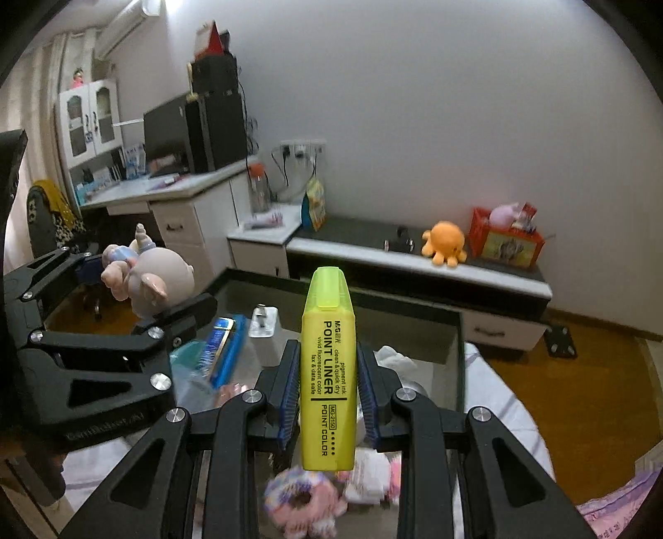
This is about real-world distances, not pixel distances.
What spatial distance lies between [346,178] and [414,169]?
322mm

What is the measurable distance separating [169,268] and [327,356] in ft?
0.273

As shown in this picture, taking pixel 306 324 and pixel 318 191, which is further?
pixel 318 191

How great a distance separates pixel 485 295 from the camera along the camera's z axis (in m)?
0.850

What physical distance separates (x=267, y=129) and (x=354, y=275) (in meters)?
0.850

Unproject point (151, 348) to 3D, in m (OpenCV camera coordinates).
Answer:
(-0.069, 0.026, 0.082)

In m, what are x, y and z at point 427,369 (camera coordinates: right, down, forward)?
(0.101, 0.084, 0.229)

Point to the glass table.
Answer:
(414, 303)

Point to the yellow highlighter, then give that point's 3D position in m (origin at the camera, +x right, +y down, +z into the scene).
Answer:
(327, 373), at (0.001, 0.037, 0.102)

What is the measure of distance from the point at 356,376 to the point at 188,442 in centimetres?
7.2

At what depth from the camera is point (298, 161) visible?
113.6 centimetres

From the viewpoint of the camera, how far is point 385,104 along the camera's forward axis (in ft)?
2.834

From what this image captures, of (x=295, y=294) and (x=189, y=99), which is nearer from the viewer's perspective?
(x=295, y=294)

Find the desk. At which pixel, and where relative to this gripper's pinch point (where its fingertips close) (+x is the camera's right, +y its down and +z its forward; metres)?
(187, 189), offset (-0.521, -0.392, 0.680)

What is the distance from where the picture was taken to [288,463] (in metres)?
0.159

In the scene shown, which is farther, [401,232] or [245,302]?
[401,232]

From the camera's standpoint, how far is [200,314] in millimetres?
119

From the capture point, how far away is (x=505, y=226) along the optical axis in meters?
0.840

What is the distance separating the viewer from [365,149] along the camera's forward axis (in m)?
1.019

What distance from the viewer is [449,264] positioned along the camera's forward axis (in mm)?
875
